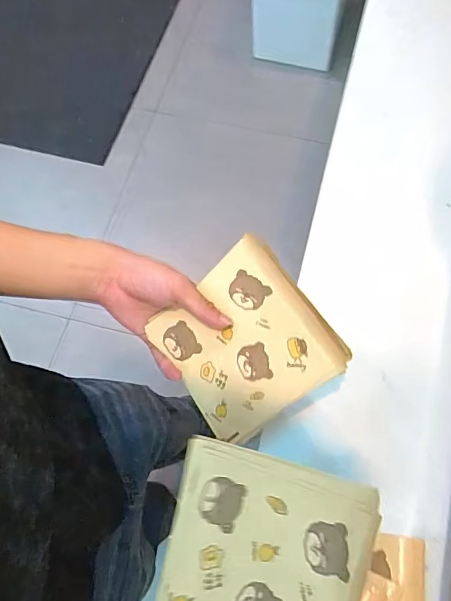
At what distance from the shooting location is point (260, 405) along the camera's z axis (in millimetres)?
408

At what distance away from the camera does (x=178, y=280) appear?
41.7 cm

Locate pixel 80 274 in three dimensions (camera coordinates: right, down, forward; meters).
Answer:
(-0.130, -0.023, 0.414)

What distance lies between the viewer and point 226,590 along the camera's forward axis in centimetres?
30.6

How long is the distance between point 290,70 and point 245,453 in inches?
75.19

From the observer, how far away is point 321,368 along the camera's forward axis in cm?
40.0

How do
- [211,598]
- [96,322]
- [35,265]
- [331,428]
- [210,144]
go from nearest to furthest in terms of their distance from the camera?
[211,598] < [35,265] < [331,428] < [96,322] < [210,144]

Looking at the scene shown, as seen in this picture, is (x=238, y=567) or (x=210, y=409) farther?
(x=210, y=409)

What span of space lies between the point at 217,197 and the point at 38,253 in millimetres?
1452

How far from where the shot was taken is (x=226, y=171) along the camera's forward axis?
5.902 ft

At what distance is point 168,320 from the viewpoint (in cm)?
43.9

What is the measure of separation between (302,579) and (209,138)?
1.710 metres

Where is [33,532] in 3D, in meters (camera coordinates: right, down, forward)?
(-0.134, 0.161, 0.305)

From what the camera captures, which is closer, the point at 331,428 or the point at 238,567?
the point at 238,567

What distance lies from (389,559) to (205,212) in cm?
153.8

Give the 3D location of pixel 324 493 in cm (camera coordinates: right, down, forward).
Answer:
(6.9, 13.5, 30.2)

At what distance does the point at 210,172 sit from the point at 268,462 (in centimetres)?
161.8

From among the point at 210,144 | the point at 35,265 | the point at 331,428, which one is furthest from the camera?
the point at 210,144

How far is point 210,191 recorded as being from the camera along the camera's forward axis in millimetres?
1807

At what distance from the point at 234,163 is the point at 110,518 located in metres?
1.534

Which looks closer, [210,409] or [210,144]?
[210,409]

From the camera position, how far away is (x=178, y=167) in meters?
1.825

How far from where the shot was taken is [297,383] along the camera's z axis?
402mm
